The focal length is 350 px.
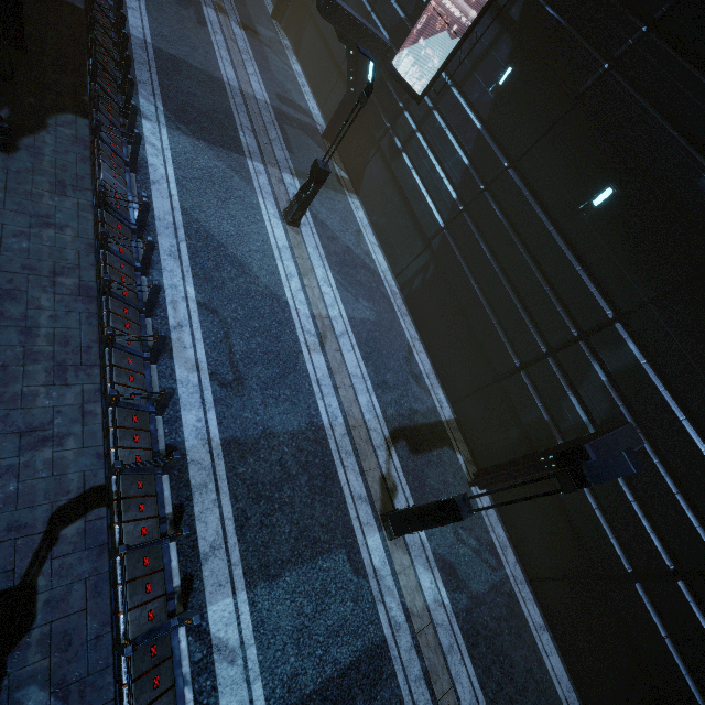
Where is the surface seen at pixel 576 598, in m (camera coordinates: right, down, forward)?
(6.44, 7.07, 10.12)

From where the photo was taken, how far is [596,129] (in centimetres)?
986

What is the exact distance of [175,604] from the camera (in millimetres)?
5953

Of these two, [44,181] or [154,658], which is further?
[44,181]

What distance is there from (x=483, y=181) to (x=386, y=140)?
5745mm

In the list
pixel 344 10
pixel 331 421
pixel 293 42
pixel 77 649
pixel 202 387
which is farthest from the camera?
pixel 293 42

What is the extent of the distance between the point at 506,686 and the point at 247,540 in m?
7.75

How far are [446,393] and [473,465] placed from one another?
273 centimetres

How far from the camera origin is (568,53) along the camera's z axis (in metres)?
10.2

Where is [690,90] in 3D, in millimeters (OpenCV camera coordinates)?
(7902, -6123, 8250)

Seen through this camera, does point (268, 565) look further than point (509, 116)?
No

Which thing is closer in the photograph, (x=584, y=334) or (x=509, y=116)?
(x=584, y=334)

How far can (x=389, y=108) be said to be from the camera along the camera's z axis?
51.5 ft

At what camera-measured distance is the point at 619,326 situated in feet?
30.5

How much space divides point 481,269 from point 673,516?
27.6 ft

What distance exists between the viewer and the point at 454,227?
1309cm

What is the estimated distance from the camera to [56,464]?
19.6 feet

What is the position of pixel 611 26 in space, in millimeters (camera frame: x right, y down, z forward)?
(6940, -8708, 9430)

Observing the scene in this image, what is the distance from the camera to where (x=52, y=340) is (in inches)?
269

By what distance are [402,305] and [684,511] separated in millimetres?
10423

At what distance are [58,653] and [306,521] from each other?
171 inches

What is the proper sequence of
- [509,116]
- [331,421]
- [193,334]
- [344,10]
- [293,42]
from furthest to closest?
[293,42], [344,10], [509,116], [331,421], [193,334]

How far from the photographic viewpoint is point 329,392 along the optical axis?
10.2m
